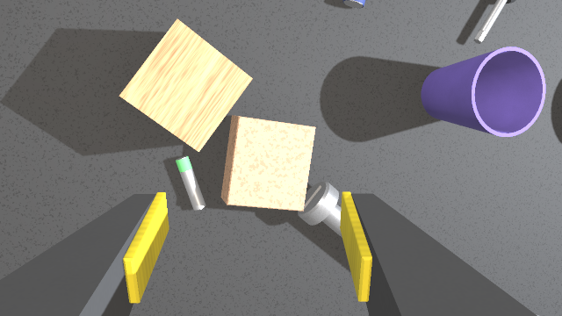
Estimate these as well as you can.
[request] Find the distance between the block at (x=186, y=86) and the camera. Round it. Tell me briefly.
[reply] About 31 centimetres from the camera.
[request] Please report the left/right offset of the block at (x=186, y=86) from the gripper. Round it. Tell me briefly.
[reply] Something like 5 centimetres left.
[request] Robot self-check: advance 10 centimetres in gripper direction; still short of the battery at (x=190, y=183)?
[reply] Yes.
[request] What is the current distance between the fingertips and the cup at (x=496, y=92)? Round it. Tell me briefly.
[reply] It's 36 centimetres.
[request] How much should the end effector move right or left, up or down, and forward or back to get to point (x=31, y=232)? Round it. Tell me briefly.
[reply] 18 centimetres left, 13 centimetres down and 21 centimetres forward to get there.
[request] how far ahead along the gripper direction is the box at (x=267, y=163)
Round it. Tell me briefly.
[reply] Looks like 23 centimetres.
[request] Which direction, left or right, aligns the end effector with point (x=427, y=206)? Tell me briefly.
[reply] Right, no doubt.
